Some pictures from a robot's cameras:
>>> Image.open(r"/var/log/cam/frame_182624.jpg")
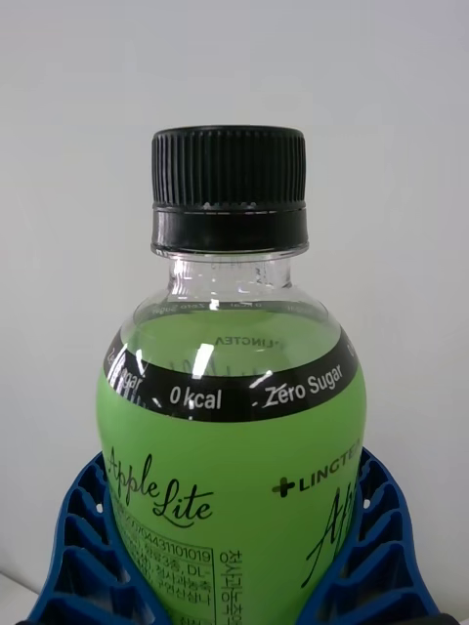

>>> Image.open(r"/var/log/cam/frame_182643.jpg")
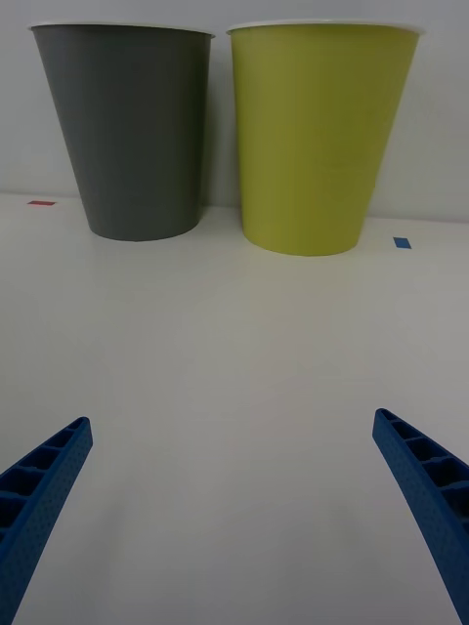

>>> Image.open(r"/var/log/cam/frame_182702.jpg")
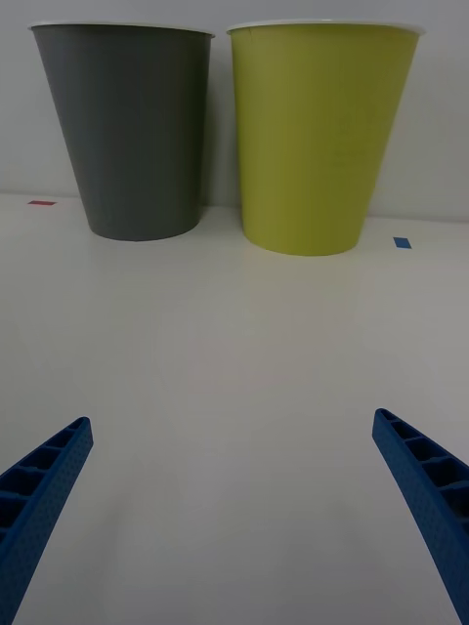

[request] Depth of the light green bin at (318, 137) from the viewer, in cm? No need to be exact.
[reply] 39 centimetres
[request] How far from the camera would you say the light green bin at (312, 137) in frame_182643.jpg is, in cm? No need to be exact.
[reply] 39 centimetres
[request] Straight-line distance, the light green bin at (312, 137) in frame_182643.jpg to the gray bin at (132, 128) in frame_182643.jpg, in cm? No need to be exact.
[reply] 20 centimetres
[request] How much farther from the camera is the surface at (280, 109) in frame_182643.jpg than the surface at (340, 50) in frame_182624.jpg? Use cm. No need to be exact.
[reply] 10 centimetres
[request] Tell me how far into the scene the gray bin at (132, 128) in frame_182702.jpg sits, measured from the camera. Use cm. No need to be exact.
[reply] 42 centimetres
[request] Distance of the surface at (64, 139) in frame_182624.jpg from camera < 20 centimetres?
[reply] no
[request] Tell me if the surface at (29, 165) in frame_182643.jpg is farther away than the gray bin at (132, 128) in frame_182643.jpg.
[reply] yes
